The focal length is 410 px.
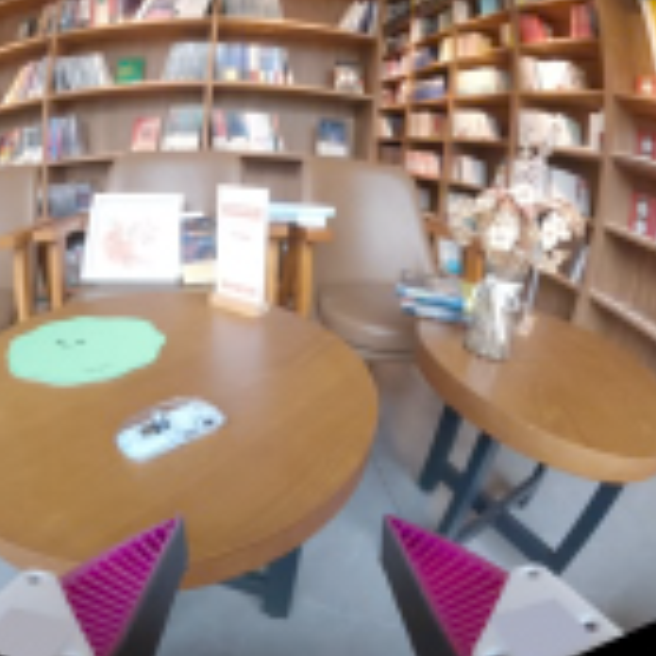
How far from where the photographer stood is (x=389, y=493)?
3.469 ft

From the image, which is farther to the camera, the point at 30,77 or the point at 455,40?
the point at 455,40

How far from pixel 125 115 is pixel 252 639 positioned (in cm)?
248.9

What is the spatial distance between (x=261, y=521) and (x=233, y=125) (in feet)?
6.83

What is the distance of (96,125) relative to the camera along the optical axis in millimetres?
1907

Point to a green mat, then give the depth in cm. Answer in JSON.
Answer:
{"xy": [87, 351], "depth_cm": 51.5}

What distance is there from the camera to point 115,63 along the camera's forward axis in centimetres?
179.3

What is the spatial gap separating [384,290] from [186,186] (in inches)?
28.15

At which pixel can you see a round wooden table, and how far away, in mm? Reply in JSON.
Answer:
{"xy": [162, 479], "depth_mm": 329}

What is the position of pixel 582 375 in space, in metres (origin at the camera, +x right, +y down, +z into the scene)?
(0.485, 0.076, 0.669)

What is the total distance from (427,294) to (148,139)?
198.5 cm

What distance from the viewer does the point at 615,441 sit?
470 millimetres

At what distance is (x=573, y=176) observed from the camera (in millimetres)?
2002

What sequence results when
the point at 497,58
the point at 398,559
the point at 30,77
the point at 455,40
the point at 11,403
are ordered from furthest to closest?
1. the point at 455,40
2. the point at 497,58
3. the point at 30,77
4. the point at 11,403
5. the point at 398,559

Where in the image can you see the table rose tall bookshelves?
(162, 54)

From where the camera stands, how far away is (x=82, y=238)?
206.1 centimetres

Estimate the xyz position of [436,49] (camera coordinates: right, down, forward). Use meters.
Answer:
(1.107, -2.704, 3.192)

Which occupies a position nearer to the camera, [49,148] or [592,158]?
[49,148]

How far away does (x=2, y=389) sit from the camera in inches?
15.67

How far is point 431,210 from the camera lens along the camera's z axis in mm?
3839
